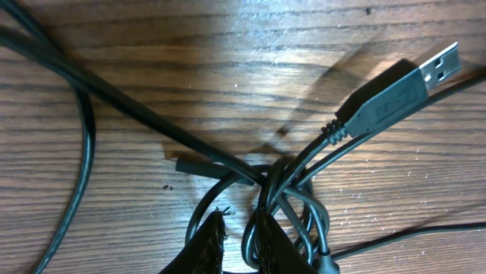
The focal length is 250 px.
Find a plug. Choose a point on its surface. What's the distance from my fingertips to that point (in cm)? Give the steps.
Where the fingertips would meet: pixel (241, 224), depth ≈ 9.5 cm
Plug: pixel (375, 106), depth ≈ 8.3 cm
Forward = object depth − fingertip depth = 8.3 − 9.5 = -1.2 cm
Right of the fingertips ≈ 4.5 cm
Down from the fingertips ≈ -4.4 cm
Distance = √(forward² + right² + down²) = √((-1.2)² + 4.5² + (-4.4)²) = 6.4 cm
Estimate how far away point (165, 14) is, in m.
0.09
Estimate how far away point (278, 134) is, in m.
0.12
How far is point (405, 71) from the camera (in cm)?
7.8
